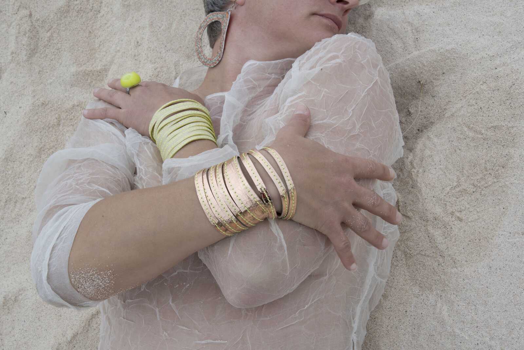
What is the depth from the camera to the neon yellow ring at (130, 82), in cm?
86.5
